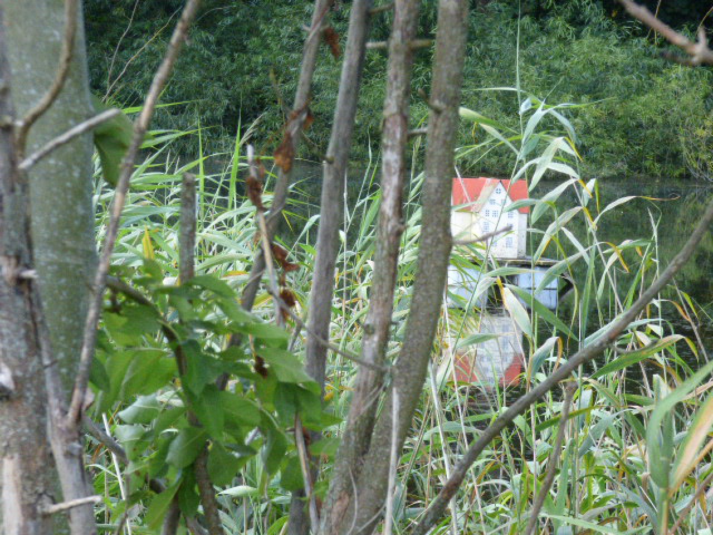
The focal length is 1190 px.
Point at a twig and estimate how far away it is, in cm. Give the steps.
Pixel: (264, 237)
Endpoints: (249, 145), (279, 325)
Size in pixels = sqrt((279 - 249)^2 + (325 - 145)^2) = 182 px
Physical size: about 41.5 cm
Distance from the camera = focal length * physical size / size in pixels = 1190 * 41.5 / 182 = 271.3 cm
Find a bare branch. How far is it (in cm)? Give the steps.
Pixel: (326, 343)
Endpoints: (272, 297), (386, 371)
Size in pixels = sqrt((386 - 272)^2 + (371 - 297)^2) = 136 px
Physical size: about 30.3 cm
Distance from the camera = focal length * physical size / size in pixels = 1190 * 30.3 / 136 = 265.1 cm
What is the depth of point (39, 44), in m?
2.53
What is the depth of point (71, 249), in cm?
255.8
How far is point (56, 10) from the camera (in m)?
2.53
